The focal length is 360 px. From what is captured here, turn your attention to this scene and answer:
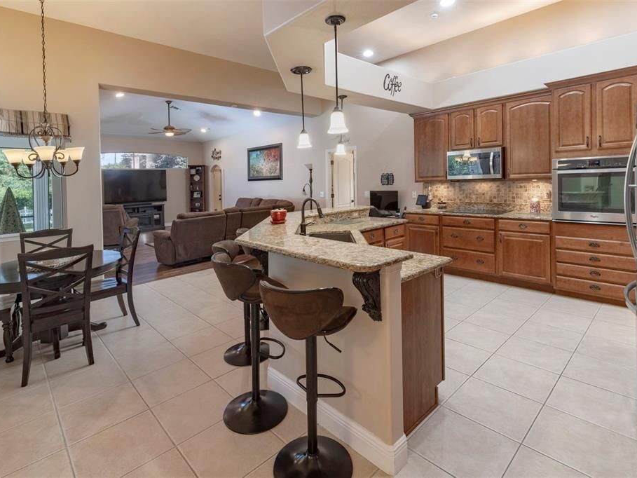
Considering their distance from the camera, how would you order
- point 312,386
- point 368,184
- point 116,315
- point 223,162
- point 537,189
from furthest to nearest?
1. point 223,162
2. point 368,184
3. point 537,189
4. point 116,315
5. point 312,386

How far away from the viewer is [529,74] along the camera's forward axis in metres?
4.49

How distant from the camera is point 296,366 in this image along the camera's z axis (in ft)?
7.21

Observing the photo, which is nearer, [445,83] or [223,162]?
[445,83]

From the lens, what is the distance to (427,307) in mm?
1961

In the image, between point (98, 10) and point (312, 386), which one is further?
point (98, 10)

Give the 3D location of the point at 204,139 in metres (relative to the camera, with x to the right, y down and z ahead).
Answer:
(-3.78, -3.28, 11.86)

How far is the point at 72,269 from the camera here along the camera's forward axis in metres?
2.88

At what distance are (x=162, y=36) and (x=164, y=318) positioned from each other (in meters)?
3.60

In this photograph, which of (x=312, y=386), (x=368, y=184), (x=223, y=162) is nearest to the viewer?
(x=312, y=386)

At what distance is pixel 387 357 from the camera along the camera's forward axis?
1.64 m

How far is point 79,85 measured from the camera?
4362 mm

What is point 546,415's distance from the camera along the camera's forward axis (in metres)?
2.06

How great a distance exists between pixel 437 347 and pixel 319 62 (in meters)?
2.66

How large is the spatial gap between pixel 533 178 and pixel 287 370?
3.98 m

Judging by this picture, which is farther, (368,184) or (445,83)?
(368,184)

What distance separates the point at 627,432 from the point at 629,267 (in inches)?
95.4

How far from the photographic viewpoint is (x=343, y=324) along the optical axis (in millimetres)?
1588

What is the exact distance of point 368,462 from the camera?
1.74 m

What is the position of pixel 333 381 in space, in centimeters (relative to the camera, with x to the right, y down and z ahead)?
(8, 77, 194)

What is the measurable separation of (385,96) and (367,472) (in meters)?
4.19

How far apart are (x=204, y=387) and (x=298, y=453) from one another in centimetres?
97

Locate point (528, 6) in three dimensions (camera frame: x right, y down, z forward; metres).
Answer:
(2.63, -2.92, 4.52)
